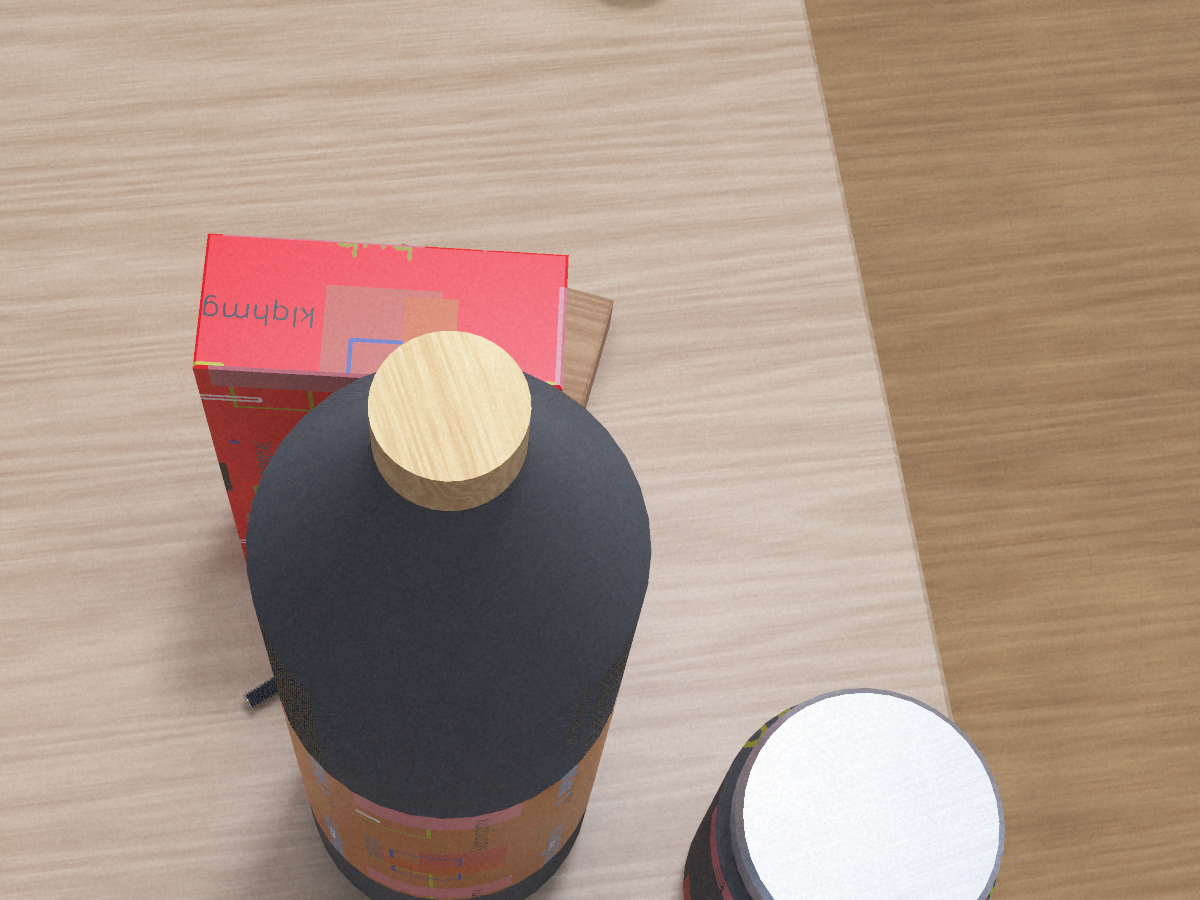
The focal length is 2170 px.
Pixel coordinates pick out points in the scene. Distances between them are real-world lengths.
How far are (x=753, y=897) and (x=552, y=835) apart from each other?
0.200 feet

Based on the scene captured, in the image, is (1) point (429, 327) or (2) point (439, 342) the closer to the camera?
(2) point (439, 342)

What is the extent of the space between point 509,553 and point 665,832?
28.2 centimetres

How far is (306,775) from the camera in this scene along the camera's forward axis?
57.8 cm

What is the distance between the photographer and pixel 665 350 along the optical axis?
747 mm

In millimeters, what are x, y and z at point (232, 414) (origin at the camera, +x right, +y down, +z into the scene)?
(-97, -9, 570)

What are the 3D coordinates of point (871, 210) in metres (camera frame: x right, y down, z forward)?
(0.192, -0.169, 1.532)

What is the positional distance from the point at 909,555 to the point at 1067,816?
2.334 ft

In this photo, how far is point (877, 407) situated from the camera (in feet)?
2.443

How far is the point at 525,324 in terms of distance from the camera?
0.552 metres

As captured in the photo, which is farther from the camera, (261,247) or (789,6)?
(789,6)

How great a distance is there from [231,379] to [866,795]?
0.199 meters

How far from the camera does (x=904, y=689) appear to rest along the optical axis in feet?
2.324

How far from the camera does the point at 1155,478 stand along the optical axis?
147.0cm

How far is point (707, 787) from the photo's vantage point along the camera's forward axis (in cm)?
69.2

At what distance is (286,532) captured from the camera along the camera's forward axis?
45.1cm

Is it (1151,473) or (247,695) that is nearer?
(247,695)
